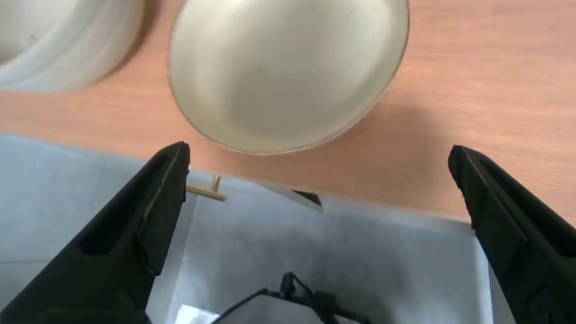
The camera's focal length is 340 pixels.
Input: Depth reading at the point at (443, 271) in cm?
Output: 87.0
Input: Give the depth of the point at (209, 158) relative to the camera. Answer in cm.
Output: 24.8
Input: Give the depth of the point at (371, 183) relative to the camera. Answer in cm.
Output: 20.9
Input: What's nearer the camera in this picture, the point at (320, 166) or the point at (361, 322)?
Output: point at (320, 166)
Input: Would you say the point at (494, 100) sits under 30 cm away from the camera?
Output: Yes
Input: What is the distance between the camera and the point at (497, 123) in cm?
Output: 19.8
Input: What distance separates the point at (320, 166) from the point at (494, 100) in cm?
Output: 11.4
